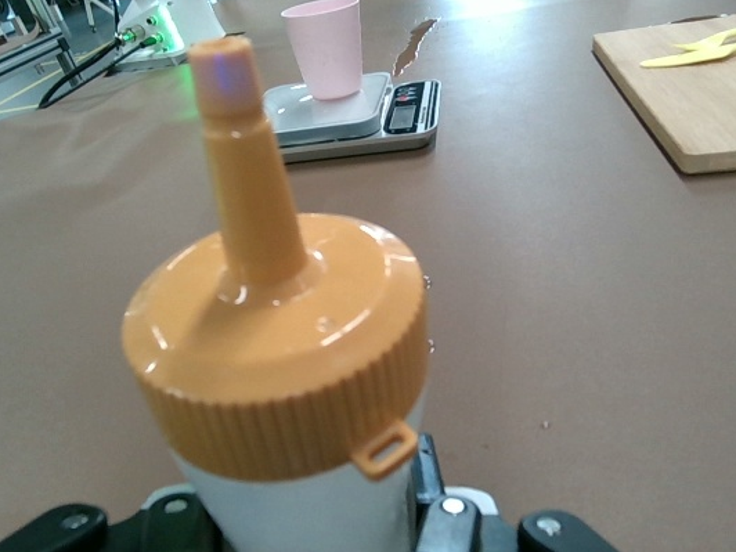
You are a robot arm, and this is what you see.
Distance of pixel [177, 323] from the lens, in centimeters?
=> 8.9 cm
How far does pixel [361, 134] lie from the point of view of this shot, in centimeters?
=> 49.3 cm
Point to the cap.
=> [278, 347]
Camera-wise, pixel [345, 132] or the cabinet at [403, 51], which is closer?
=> I don't see any cabinet in this image.
